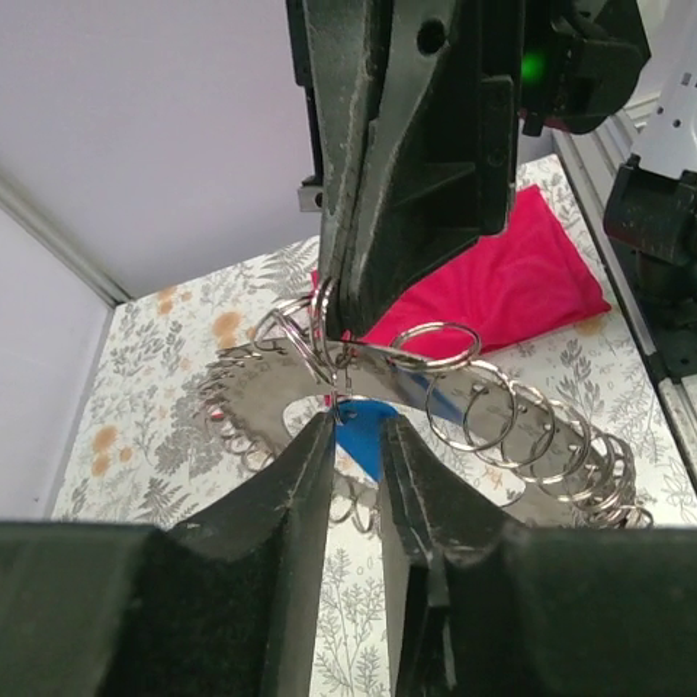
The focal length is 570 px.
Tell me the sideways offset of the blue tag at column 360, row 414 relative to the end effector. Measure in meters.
Looks like 0.002 metres right.
